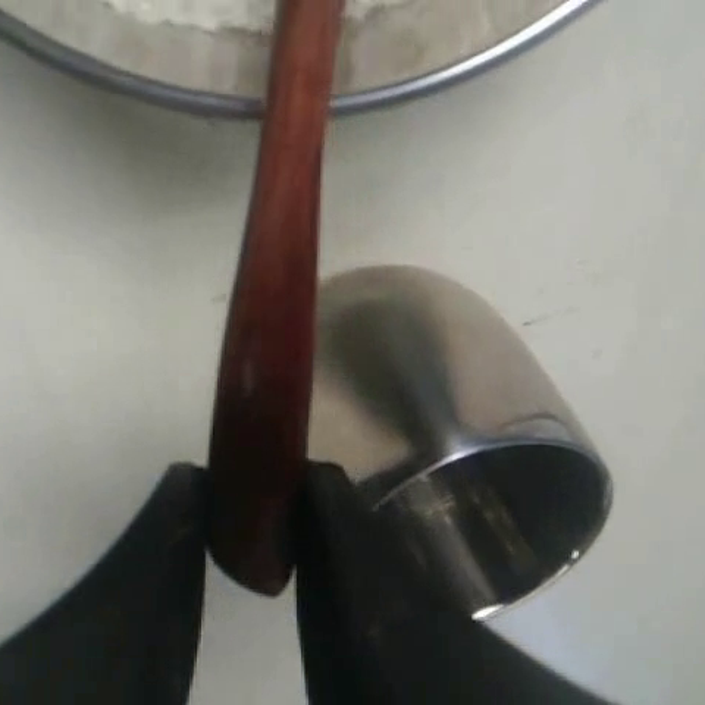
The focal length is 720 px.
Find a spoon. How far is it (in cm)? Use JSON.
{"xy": [276, 265], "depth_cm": 10.0}
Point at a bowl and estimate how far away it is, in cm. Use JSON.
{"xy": [146, 77], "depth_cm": 9.9}
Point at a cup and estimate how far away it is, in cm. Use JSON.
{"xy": [438, 369], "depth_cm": 16.0}
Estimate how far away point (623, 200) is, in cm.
21.5
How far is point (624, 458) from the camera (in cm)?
29.7
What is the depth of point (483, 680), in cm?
6.3
